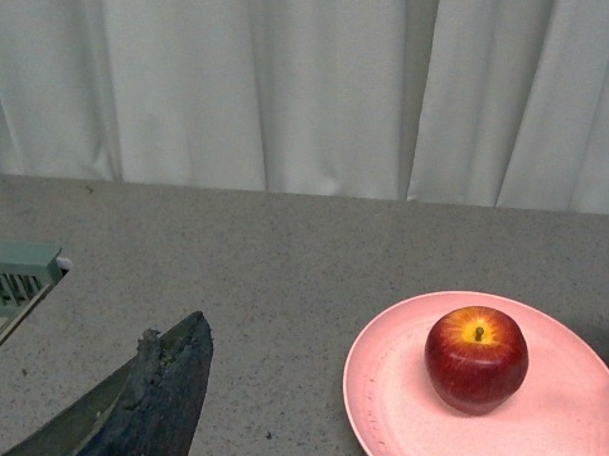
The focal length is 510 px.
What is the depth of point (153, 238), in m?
0.603
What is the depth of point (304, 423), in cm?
39.6
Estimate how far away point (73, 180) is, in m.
0.711
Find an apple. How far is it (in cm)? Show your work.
Position in the image: (477, 359)
Endpoints: (453, 310), (500, 404)
Size in the image = √((500 − 453)² + (404 − 310)²) = 105 px
Real size ≈ 7.8 cm
Distance = focal length × real size ÷ size in the image = 510 × 7.8 ÷ 105 = 37.9 cm
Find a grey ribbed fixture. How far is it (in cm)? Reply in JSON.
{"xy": [4, 281], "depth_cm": 56.2}
